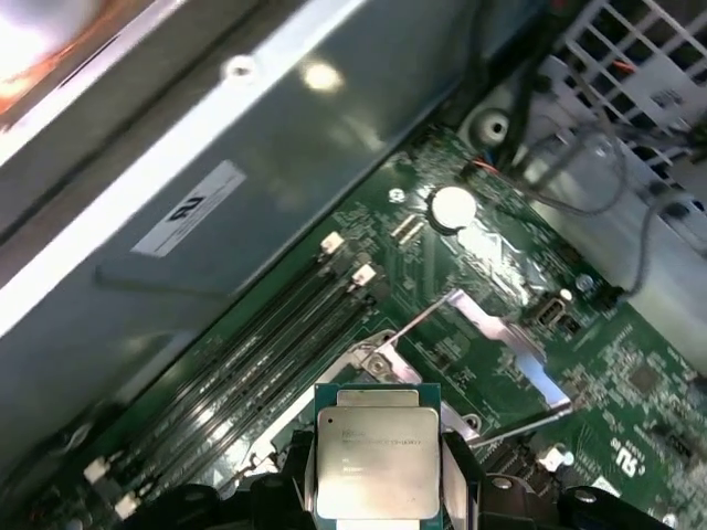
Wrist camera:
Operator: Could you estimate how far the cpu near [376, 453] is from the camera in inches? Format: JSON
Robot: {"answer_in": 5.7}
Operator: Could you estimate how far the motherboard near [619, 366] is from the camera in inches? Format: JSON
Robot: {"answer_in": 8.2}
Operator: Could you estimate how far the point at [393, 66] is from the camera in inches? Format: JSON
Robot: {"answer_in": 5.3}
